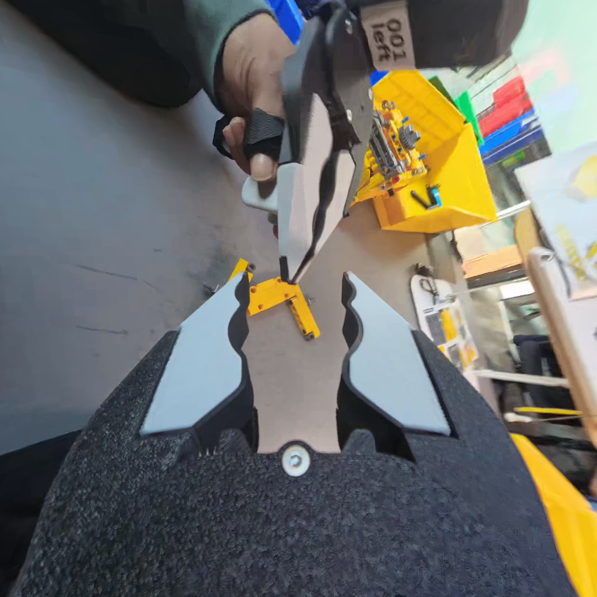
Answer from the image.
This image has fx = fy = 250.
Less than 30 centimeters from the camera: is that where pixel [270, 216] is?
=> yep
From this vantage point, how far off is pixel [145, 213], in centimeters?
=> 18.9 centimeters
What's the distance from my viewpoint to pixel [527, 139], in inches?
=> 140.0 inches
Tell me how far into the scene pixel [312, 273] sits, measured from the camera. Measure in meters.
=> 0.284 meters
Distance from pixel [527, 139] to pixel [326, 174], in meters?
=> 5.167 meters
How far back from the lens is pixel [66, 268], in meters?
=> 0.153 meters
